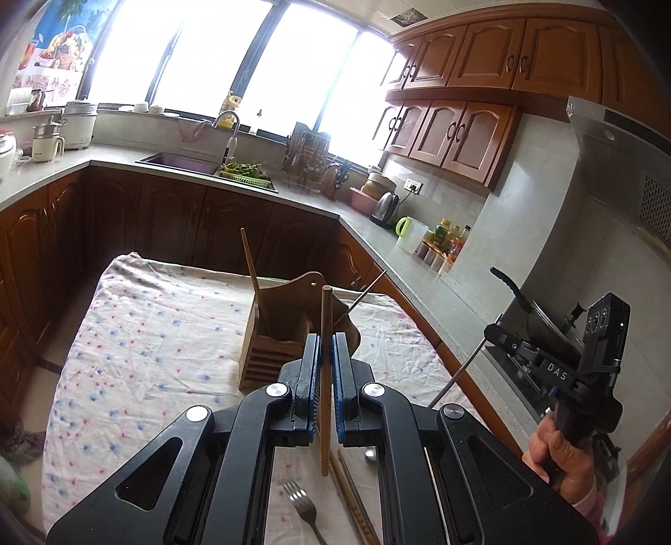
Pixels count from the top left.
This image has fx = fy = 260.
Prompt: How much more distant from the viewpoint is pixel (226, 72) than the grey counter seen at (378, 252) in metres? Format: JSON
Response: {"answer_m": 0.31}

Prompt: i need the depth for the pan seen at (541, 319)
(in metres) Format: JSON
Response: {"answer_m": 0.54}

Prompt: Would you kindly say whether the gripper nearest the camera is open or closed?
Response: Closed on a wooden stick

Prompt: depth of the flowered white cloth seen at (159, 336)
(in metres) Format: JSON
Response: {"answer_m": 0.36}

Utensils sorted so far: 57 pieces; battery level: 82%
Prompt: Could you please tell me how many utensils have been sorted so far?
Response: 57 pieces

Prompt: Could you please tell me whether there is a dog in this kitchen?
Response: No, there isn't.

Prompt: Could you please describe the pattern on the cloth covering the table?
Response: It is white with small pink and blue flower-like spots scattered over it.

